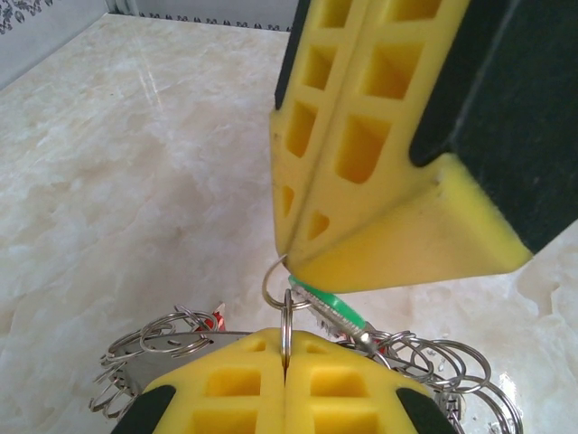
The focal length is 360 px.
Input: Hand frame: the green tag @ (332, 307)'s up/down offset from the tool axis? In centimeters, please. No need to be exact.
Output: up by 1 cm
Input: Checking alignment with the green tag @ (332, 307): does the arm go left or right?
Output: right
